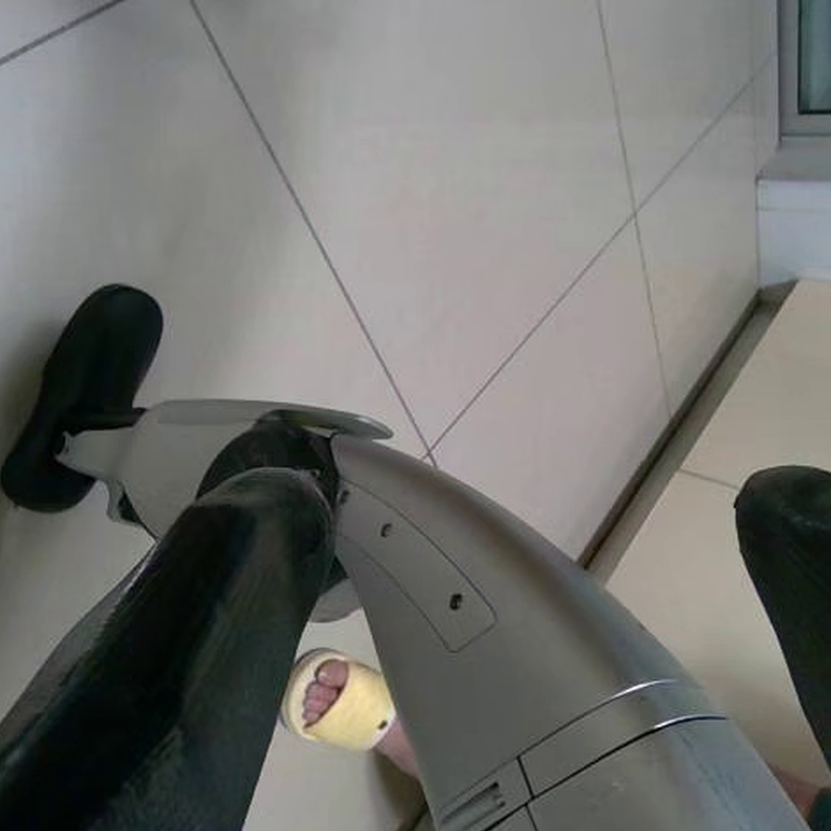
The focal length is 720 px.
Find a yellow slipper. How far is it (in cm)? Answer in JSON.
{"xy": [359, 718], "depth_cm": 76.5}
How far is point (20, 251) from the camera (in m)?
0.516
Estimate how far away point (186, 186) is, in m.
0.587
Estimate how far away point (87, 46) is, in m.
0.519
